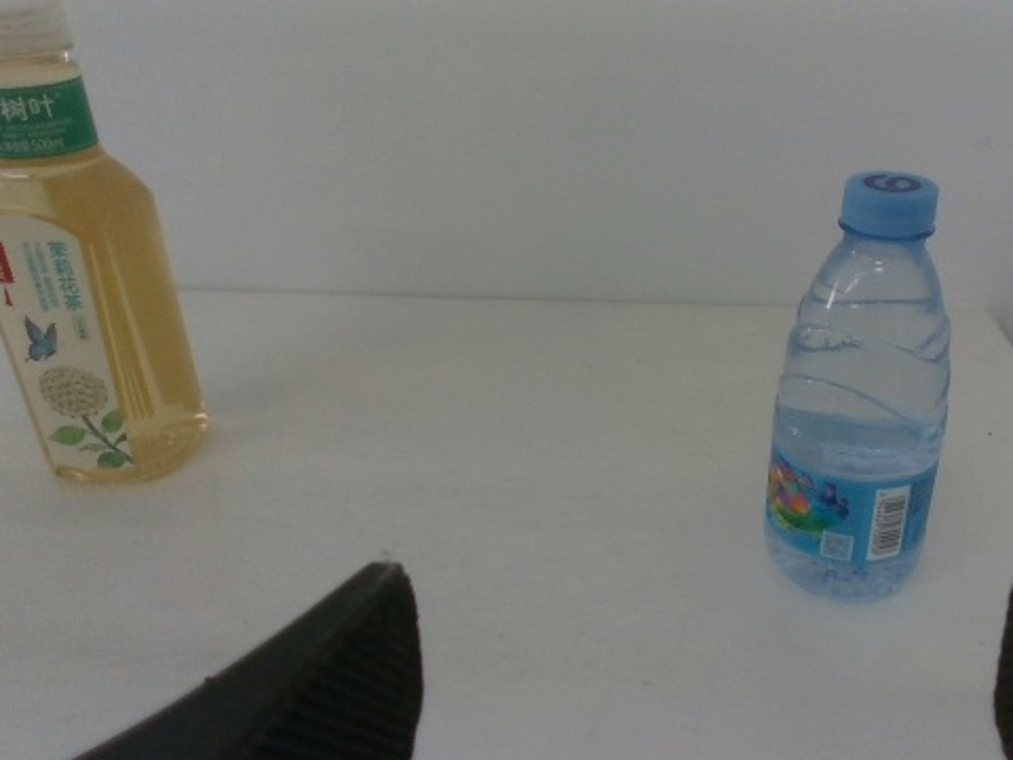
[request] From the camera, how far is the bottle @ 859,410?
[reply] It's about 33.9 cm away.
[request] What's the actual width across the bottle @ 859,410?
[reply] Somewhere near 6.0 cm.
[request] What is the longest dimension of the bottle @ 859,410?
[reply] My estimate is 16.0 cm.
